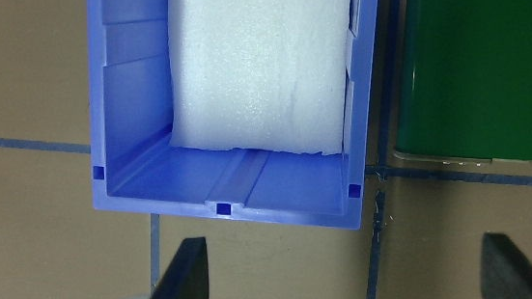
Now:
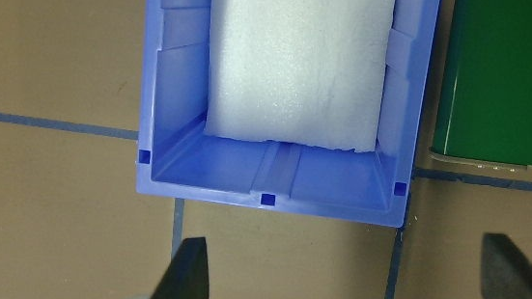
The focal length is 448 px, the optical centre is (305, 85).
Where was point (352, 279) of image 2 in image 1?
[332, 283]
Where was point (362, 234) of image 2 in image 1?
[339, 237]
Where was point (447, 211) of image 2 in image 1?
[422, 209]
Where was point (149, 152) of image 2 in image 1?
[102, 168]
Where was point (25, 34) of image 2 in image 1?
out of view
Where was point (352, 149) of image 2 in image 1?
[320, 153]
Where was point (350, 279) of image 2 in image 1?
[330, 283]
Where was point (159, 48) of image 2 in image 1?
[105, 64]
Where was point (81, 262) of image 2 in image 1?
[63, 280]
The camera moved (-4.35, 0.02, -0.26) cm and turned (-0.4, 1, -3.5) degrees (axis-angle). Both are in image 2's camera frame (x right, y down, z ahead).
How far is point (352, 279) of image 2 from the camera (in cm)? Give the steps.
Same point in image 1: (332, 283)
Lens distortion: small
Corrected for the turn = (332, 283) rotated by (0.4, -1, 3.5) degrees = (312, 280)
Shift in x = 312 - 352 = -40 px
Pixels from centre = 312 - 305 = 7 px
Depth = (focal length * move right - pixels from centre * move ahead) / shift = (448 * (-4.35) - 7 * (-0.26)) / (-40) = (-1948.8 - (-1.82)) / (-40) = -1946.98 / (-40) = 48.7 cm
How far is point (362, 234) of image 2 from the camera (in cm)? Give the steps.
Same point in image 1: (339, 237)
Lens distortion: small
Corrected for the turn = (339, 237) rotated by (0.4, -1, 3.5) degrees = (322, 235)
Shift in x = 322 - 362 = -40 px
Pixels from centre = 322 - 305 = 17 px
Depth = (focal length * move right - pixels from centre * move ahead) / shift = (448 * (-4.35) - 17 * (-0.26)) / (-40) = (-1948.8 - (-4.42)) / (-40) = -1944.38 / (-40) = 48.6 cm
